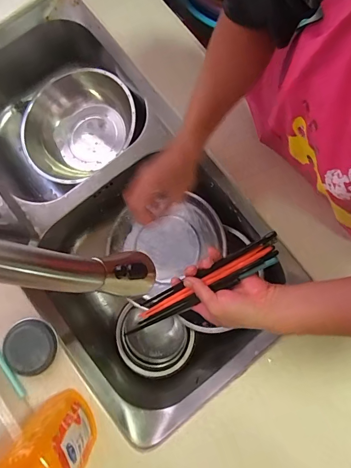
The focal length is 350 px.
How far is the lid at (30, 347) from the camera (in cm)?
53.9
